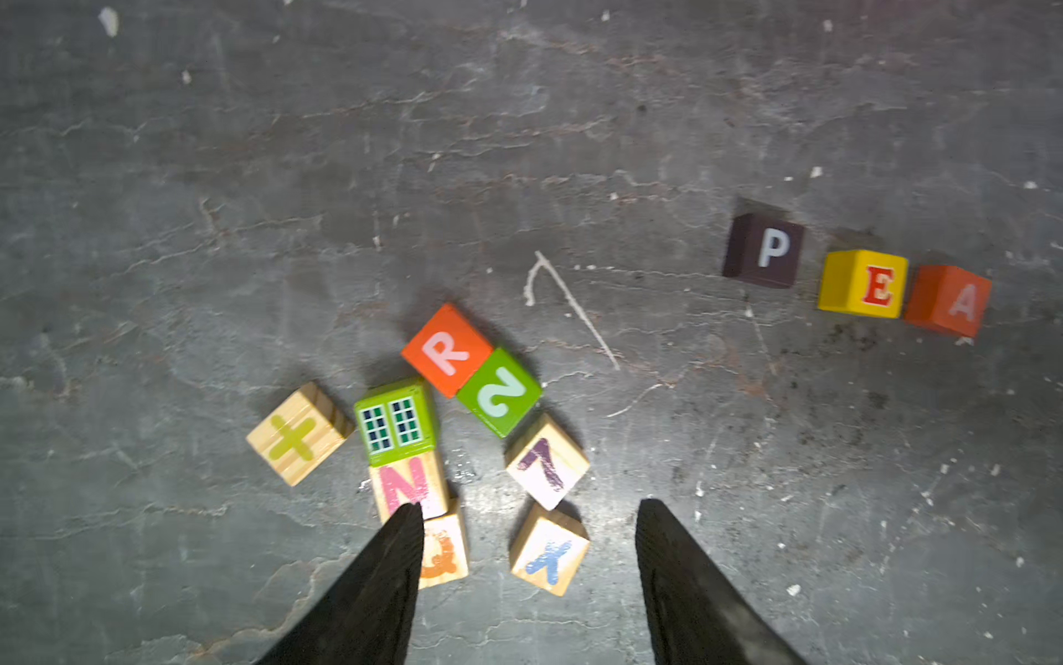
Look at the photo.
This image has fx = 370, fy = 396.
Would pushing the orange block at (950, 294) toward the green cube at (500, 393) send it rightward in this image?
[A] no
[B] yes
[A] no

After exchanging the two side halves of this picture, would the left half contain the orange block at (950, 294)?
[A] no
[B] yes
[B] yes

